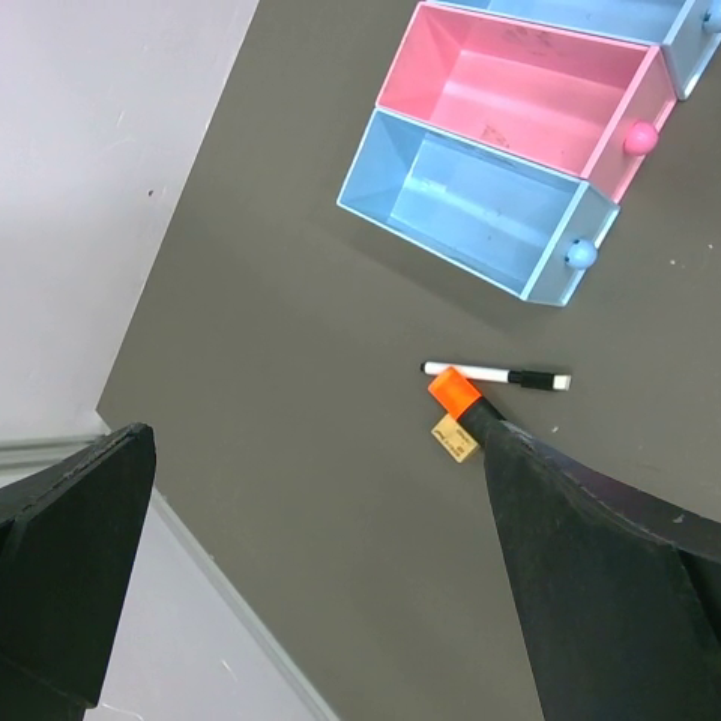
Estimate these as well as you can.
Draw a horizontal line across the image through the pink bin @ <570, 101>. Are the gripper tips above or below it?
below

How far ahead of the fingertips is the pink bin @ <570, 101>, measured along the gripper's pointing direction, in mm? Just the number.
318

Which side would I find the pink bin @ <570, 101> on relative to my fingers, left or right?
right

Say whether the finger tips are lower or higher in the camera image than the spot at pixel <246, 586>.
higher

